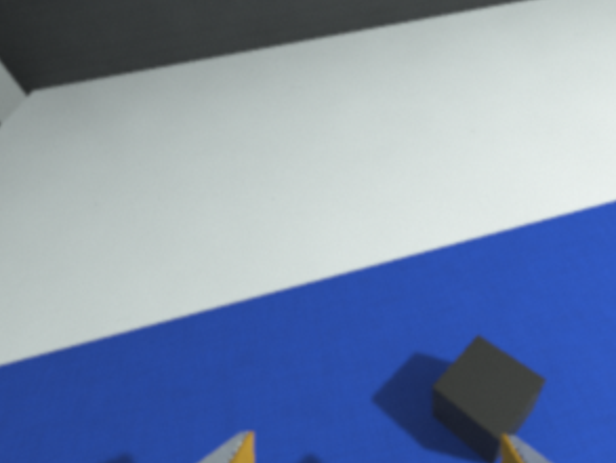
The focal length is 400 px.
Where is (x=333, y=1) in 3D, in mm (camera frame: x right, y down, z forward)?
(39, -286, 536)

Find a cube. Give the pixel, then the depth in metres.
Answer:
[484, 396], 0.146 metres

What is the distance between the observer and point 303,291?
252 mm

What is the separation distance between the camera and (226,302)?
0.261 metres

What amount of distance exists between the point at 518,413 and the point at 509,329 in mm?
67

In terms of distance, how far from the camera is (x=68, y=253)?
1.102 ft

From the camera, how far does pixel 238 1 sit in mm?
540

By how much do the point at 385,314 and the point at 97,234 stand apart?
240 mm

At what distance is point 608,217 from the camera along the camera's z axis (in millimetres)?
233

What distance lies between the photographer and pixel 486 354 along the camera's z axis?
0.158 metres

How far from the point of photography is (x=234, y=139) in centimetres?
41.1

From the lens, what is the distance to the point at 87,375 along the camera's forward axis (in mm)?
246

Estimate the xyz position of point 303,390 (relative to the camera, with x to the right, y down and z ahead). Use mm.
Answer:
(-1, 82, 204)

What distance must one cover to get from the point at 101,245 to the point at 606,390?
341 mm
